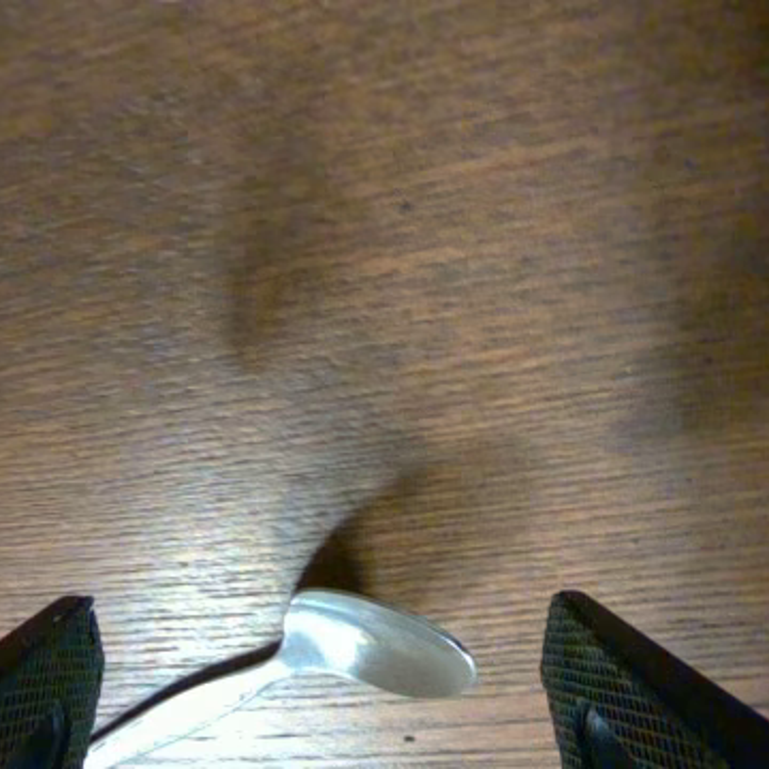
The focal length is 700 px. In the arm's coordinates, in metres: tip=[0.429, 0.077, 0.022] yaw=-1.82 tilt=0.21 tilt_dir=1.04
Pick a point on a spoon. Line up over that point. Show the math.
Spoon: pixel (351, 639)
Spot straight below the gripper: (353, 517)
Gap right in the picture ≈ 0.002 m
Gap up in the picture ≈ -0.022 m
Picture right, in the arm's axes = (cos(yaw), sin(yaw)) = (cos(-1.82), sin(-1.82)) = (-0.247, -0.969)
Picture up, in the arm's axes = (-sin(yaw), cos(yaw)) = (0.969, -0.247)
Move = gap right × picture right + gap up × picture up = 0.002 × (-0.247, -0.969) + (-0.022) × (0.969, -0.247) = (-0.022, 0.003) m
Target = tip + move = (0.429, 0.077) + (-0.022, 0.003) = (0.407, 0.080) m
Distance to move = √((-0.022)² + 0.003²) = 0.022 m
Lined up before the move (within 0.02 m)? 0.022 ≥ 0.02, so no
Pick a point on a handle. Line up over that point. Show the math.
Handle: pixel (193, 708)
Spot straight below the gripper: (353, 517)
Gap right in the picture ≈ -0.033 m
Gap up in the picture ≈ -0.053 m
Picture right, in the arm's axes = (cos(yaw), sin(yaw)) = (cos(-1.82), sin(-1.82)) = (-0.247, -0.969)
Picture up, in the arm's axes = (-sin(yaw), cos(yaw)) = (0.969, -0.247)
Move = gap right × picture right + gap up × picture up = -0.033 × (-0.247, -0.969) + (-0.053) × (0.969, -0.247) = (-0.043, 0.045) m
Target = tip + move = (0.429, 0.077) + (-0.043, 0.045) = (0.386, 0.122) m
Distance to move = √((-0.043)² + 0.045²) = 0.062 m
Lined up before the move (within 0.02 m)? 0.062 ≥ 0.02, so no
